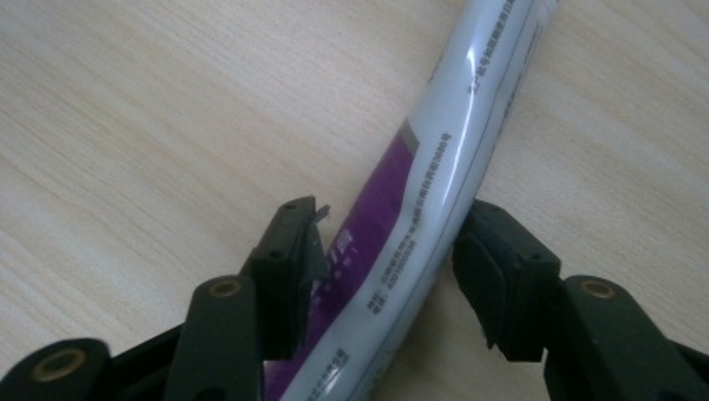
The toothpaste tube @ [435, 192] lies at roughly 3.4 inches from the camera.
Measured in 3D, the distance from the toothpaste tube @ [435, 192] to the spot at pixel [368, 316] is 1.3 inches.
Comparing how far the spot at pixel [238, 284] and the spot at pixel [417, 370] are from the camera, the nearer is the spot at pixel [238, 284].
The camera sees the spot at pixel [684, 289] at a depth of 4.5 inches.
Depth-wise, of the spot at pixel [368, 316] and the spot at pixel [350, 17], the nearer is the spot at pixel [368, 316].
